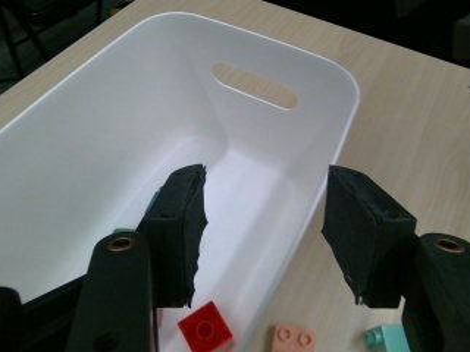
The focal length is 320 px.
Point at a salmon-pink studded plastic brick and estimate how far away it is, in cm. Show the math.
Pixel: (288, 335)
Edge pixels: (273, 338), (315, 338)
Apparent size = 315 − 273 = 42 px
Real size ≈ 3.2 cm
Distance = focal length × real size ÷ apparent size = 320 × 3.2 ÷ 42 = 24.4 cm
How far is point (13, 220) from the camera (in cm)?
21.7
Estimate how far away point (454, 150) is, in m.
0.374
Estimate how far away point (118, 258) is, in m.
0.065
